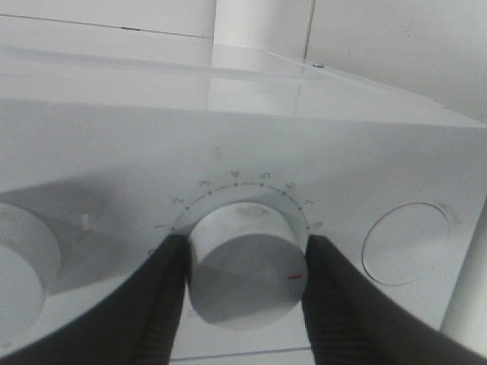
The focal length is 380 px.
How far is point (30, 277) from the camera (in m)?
0.097
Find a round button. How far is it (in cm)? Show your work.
Pixel: (405, 233)
Endpoints: (364, 269), (446, 219)
Size in pixels = sqrt((446 - 364)^2 + (269 - 219)^2) = 96 px
Real size: about 3.3 cm
Depth = focal length * real size / size in pixels = 380 * 3.3 / 96 = 13.1 cm
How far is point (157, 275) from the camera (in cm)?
9.4
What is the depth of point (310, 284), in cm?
11.1
